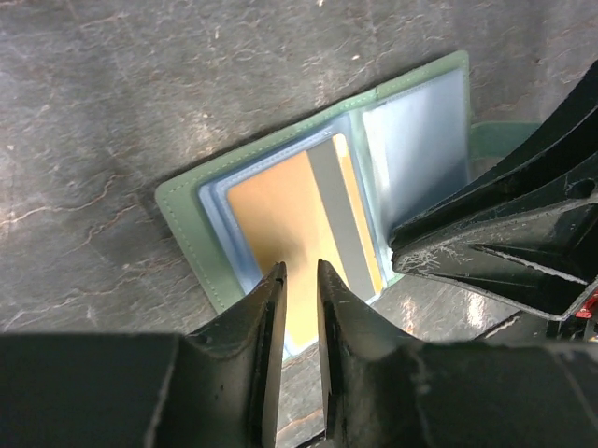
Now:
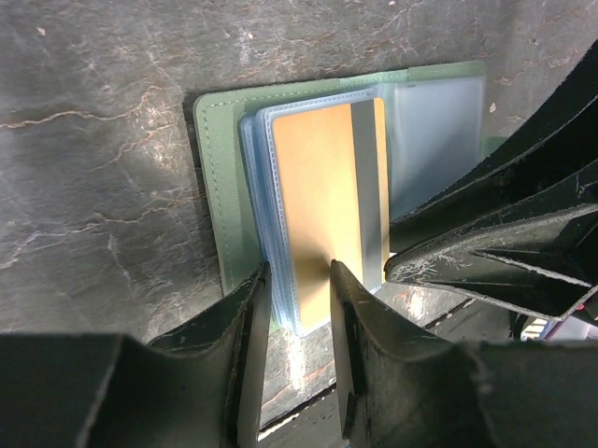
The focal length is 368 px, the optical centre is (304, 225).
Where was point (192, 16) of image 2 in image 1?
[145, 109]
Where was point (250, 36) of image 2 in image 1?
[205, 116]
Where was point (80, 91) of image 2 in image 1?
[49, 190]
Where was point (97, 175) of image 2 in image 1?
[71, 257]
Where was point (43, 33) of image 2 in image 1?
[12, 148]
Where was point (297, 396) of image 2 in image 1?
[296, 436]
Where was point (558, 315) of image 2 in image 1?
moved
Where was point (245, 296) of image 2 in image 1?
on the gripper
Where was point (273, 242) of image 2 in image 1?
hidden
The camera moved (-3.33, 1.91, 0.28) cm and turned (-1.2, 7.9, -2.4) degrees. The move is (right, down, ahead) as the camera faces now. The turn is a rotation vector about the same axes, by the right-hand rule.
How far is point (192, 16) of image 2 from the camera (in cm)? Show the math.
Match in image 1: (145, 109)
Lens distortion: small
Corrected for the turn = (145, 109) rotated by (1.2, -7.9, 2.4) degrees = (85, 83)
Disparity in x = 85 - 192 = -107 px
Pixels from centre = 85 - 304 = -219 px
Depth = (focal length * move right - pixels from centre * move ahead) / disparity = (368 * (-3.33) - (-219) * 0.28) / (-107) = (-1225.44 - (-61.32)) / (-107) = -1164.12 / (-107) = 10.9 cm
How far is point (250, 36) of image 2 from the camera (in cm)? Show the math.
Match in image 1: (205, 116)
Lens distortion: small
Corrected for the turn = (205, 116) rotated by (1.2, -7.9, 2.4) degrees = (152, 97)
Disparity in x = 152 - 250 = -98 px
Pixels from centre = 152 - 304 = -152 px
Depth = (focal length * move right - pixels from centre * move ahead) / disparity = (368 * (-3.33) - (-152) * 0.28) / (-98) = (-1225.44 - (-42.56)) / (-98) = -1182.88 / (-98) = 12.1 cm
